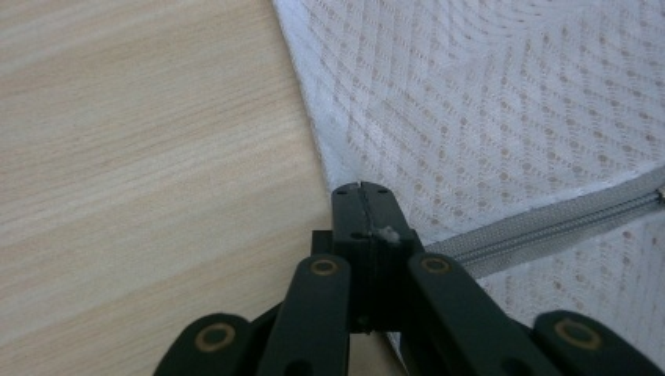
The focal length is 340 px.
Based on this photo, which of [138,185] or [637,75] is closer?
[138,185]

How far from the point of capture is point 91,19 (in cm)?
11.9

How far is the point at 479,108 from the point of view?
12.7cm

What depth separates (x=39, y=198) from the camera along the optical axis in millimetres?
108

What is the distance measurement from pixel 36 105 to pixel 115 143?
0.095 ft

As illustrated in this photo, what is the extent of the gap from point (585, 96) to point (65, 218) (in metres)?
0.19

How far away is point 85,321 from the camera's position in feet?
0.34

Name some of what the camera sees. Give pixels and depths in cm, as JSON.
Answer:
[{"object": "grey zipper", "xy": [549, 224], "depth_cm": 10.0}]

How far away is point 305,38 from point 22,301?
0.12 meters

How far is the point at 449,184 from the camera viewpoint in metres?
0.11

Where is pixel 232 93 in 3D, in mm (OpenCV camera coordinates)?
(-35, -33, 119)

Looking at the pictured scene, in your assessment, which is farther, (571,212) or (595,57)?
(595,57)

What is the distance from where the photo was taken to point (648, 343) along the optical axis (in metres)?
0.10

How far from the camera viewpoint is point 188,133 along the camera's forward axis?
0.378 ft

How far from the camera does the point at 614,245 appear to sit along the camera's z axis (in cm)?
10.1

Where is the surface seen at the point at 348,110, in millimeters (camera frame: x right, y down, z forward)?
(6, -28, 123)

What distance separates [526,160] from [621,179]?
2.8cm
